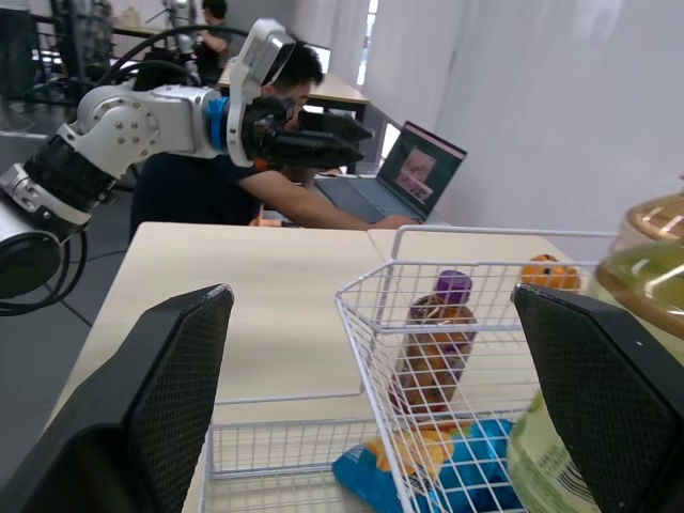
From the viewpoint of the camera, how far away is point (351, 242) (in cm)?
73.1

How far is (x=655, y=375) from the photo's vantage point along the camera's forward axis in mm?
62

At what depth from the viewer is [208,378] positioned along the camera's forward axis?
8.4 centimetres

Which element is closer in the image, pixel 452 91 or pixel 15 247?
pixel 15 247

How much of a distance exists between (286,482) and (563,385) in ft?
1.020

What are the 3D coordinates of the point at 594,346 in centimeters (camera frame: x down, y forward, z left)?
(1.5, 7.2, -4.4)

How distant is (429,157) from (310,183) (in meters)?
0.377

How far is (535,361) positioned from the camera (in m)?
0.095

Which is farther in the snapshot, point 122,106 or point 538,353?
point 122,106

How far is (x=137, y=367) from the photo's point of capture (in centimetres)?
6.2

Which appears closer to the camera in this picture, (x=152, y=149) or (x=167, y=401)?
(x=167, y=401)

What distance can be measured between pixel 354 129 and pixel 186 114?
0.492 feet

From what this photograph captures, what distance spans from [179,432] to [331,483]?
0.311 m

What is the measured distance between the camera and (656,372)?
0.062 meters

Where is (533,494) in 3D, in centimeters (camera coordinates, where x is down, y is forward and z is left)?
(9.5, 16.8, -7.7)

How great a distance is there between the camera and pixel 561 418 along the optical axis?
0.273 ft

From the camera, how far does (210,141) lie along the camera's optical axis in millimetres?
366

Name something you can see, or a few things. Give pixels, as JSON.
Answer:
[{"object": "person", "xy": [192, 192]}]
